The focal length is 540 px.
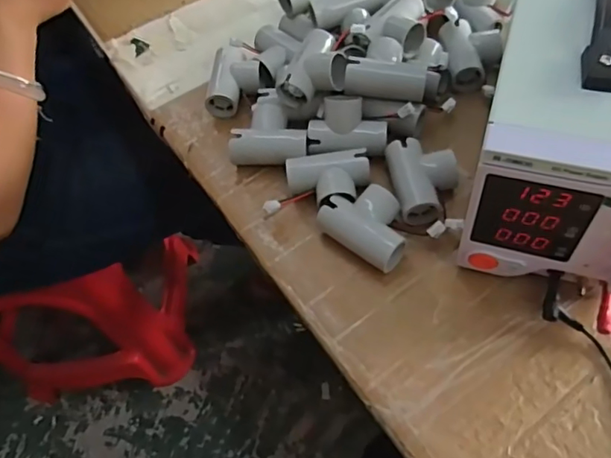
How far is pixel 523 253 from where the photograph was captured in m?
0.395

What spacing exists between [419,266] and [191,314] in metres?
1.003

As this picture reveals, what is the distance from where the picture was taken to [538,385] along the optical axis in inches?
15.11

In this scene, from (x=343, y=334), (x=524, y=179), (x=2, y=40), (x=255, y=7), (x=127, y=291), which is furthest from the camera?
(x=127, y=291)

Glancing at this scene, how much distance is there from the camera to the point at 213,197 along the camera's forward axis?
517mm

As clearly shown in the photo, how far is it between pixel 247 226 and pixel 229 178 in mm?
64

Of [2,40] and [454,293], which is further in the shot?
[2,40]

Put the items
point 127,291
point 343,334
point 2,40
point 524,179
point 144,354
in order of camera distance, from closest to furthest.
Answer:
point 524,179, point 343,334, point 2,40, point 127,291, point 144,354

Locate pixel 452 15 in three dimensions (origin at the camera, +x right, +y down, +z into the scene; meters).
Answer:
(0.150, -0.218, 0.542)

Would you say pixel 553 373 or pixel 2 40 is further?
pixel 2 40

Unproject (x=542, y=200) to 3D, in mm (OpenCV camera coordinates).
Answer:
(151, -18, 339)

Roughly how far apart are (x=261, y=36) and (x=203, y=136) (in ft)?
0.432

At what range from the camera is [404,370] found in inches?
15.85

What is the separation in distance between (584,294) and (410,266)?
13.7 centimetres

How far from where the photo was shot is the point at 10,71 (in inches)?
22.73

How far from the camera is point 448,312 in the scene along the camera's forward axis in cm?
42.2

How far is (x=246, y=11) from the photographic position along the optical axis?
67.4 cm

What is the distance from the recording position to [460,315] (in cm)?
42.0

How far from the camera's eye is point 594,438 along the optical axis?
1.182ft

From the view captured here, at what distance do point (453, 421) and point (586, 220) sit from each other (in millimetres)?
164

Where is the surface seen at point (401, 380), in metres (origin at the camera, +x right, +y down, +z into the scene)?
(0.071, 0.112, 0.399)

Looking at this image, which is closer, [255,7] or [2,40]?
[2,40]

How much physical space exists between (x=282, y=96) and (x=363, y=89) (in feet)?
0.261
